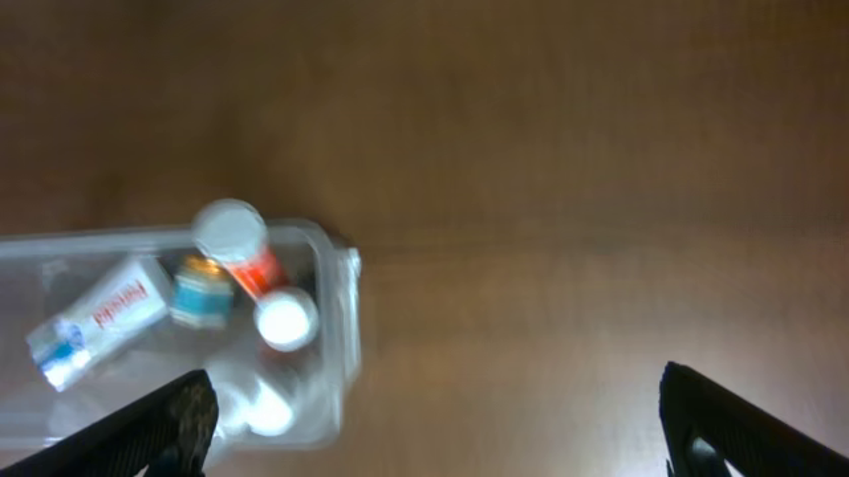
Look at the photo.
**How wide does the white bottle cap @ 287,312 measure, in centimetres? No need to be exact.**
It measures about 3 cm.

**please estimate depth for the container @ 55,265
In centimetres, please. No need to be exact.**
It's about 38 cm away.

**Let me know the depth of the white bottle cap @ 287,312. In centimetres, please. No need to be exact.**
The white bottle cap @ 287,312 sits about 24 cm away.

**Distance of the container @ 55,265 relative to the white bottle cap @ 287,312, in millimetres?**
It's about 293 mm.

